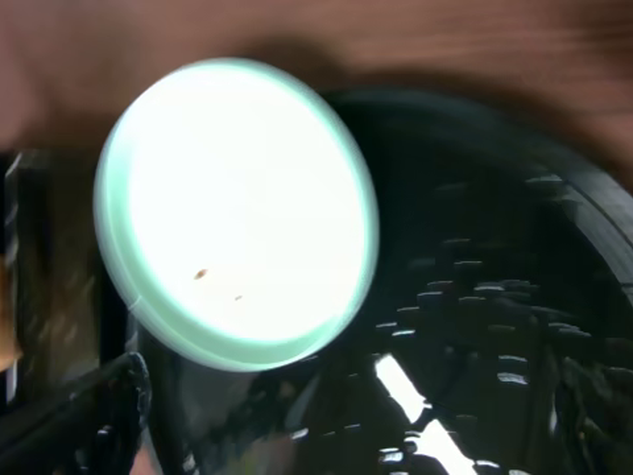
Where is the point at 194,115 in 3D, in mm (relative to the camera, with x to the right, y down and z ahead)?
(-76, -76, 273)

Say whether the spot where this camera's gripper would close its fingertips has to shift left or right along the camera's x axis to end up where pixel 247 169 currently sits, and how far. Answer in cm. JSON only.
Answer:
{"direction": "left", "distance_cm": 5.0}

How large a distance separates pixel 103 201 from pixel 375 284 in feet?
0.627

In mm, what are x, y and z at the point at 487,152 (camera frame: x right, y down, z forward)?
(88, -44, 215)

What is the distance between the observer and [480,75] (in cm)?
21.6

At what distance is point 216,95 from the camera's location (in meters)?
0.263

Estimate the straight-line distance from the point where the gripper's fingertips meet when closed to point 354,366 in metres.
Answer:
0.173

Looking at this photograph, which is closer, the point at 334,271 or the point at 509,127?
the point at 509,127

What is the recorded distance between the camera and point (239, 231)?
0.947 feet

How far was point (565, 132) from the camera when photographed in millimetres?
199

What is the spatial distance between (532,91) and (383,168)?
85mm

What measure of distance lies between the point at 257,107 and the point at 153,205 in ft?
0.344

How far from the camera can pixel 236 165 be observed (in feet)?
0.916

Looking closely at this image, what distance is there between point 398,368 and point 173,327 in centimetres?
15.9

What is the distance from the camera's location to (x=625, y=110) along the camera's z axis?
18.7 centimetres

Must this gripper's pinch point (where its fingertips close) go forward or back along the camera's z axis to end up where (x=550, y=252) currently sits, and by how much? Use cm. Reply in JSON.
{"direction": "forward", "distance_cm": 10.9}

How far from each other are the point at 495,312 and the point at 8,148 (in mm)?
449

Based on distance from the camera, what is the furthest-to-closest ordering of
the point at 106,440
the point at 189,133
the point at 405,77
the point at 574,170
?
the point at 189,133
the point at 405,77
the point at 574,170
the point at 106,440

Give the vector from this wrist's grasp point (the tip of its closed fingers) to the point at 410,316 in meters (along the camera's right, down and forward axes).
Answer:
(0.047, 0.010, 0.147)

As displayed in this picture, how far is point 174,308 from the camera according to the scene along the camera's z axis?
0.312m

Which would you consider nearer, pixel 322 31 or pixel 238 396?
pixel 322 31

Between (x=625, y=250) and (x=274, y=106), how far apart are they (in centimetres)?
20.0

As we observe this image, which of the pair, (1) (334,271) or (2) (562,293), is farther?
(1) (334,271)

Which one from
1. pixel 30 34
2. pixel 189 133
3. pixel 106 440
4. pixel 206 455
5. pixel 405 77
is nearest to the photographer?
pixel 106 440

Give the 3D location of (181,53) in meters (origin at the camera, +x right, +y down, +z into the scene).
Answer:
(-0.095, -0.131, 0.310)

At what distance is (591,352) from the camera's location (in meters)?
0.199

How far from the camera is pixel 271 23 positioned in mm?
273
